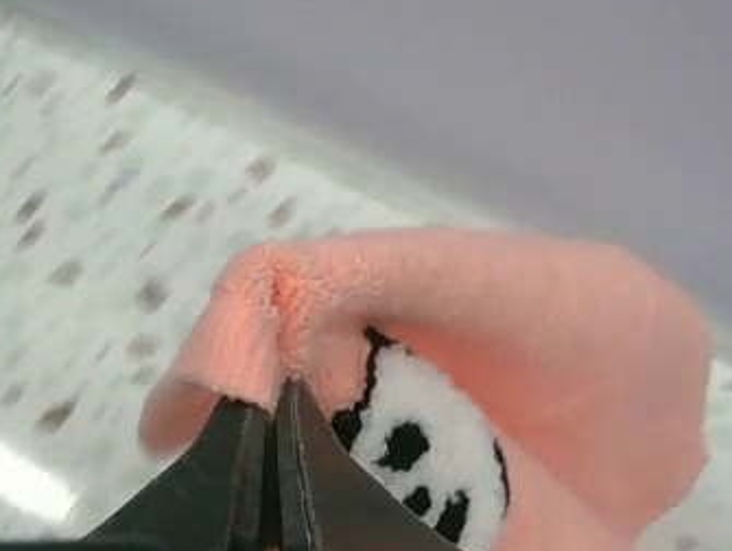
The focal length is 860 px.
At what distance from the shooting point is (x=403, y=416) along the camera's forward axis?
149 millimetres

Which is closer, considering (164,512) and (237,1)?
(164,512)

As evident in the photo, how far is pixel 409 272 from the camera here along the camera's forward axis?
0.471ft

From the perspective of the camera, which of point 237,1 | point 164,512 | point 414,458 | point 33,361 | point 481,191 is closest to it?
point 164,512

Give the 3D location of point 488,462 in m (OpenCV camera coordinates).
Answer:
(0.021, 0.033, 0.155)

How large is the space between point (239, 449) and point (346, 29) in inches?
19.51

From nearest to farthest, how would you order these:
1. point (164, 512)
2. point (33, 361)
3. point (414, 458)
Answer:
1. point (164, 512)
2. point (414, 458)
3. point (33, 361)

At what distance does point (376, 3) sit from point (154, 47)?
0.697 feet

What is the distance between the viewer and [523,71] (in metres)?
0.531

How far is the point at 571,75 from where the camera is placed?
517mm

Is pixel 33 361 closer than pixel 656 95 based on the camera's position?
No

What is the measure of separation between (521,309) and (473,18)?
39.4 centimetres

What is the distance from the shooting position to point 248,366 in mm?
133

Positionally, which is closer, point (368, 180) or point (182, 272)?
point (182, 272)

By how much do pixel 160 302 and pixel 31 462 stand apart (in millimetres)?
134

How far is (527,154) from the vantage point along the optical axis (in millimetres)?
591

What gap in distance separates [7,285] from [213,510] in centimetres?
53.4

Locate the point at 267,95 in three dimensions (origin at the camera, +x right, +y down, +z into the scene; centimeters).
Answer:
(-7.6, -13.7, 65.2)

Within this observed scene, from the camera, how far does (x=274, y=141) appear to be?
650 millimetres

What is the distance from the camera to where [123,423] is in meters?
0.539

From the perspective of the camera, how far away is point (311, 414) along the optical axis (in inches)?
4.78

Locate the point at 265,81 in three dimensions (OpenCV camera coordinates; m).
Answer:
(-0.076, -0.145, 0.644)

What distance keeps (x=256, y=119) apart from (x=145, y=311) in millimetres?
178
